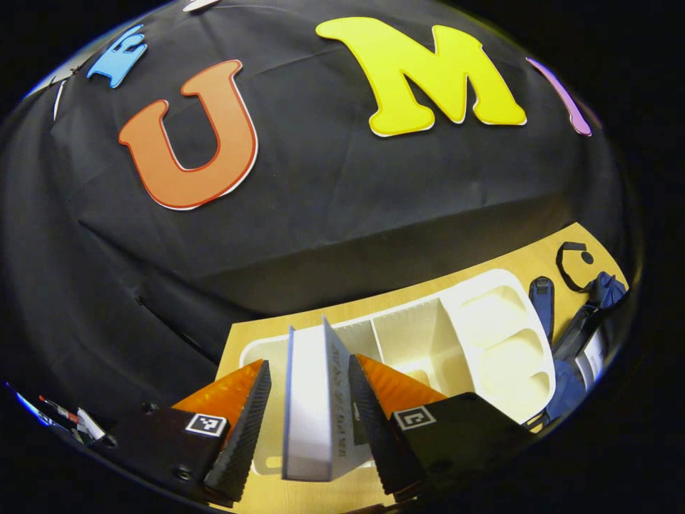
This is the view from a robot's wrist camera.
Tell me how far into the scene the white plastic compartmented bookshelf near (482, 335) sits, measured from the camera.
194 mm
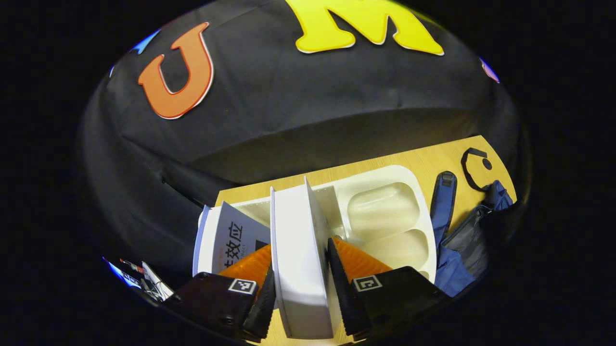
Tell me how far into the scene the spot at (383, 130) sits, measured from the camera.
322 mm
